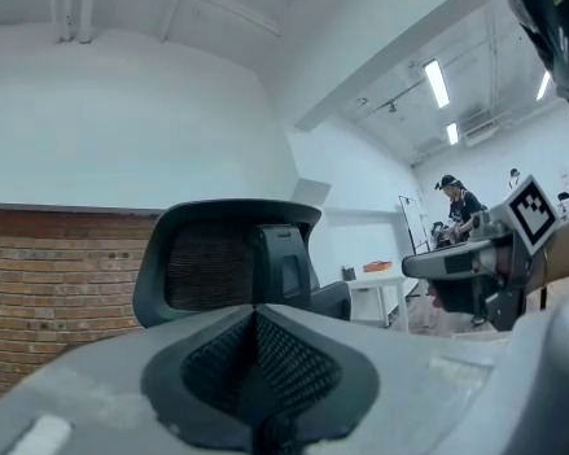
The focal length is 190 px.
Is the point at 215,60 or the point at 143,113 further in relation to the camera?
the point at 215,60

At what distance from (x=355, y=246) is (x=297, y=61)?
5.931ft

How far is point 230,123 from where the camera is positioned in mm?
1326

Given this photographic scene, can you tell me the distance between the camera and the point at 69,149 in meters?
0.583

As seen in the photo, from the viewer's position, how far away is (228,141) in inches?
50.44

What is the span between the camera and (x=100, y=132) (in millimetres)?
703

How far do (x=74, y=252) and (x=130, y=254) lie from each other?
0.298m

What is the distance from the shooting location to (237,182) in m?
1.269

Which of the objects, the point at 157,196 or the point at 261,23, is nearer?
the point at 157,196

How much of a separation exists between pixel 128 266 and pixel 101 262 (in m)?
0.146

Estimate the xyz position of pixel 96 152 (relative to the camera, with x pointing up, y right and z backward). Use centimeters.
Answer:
(37.9, -98.2, -68.8)

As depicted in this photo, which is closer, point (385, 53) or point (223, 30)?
point (385, 53)

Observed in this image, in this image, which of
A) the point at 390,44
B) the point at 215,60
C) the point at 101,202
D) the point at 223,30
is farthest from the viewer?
the point at 215,60

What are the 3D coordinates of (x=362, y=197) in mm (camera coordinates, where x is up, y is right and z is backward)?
(314, 866, -2134)

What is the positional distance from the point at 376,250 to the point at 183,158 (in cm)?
222.5

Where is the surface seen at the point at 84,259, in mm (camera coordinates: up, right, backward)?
(-202, -978, -674)

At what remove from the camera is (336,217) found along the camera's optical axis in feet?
6.067

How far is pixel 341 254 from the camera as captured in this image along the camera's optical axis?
178.2 centimetres

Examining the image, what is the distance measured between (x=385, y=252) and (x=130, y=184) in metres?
2.735

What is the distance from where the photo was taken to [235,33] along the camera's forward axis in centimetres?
122.0

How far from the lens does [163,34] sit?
3.127 ft

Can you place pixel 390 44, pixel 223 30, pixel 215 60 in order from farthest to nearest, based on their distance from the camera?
1. pixel 215 60
2. pixel 223 30
3. pixel 390 44

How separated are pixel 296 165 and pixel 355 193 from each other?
979 mm
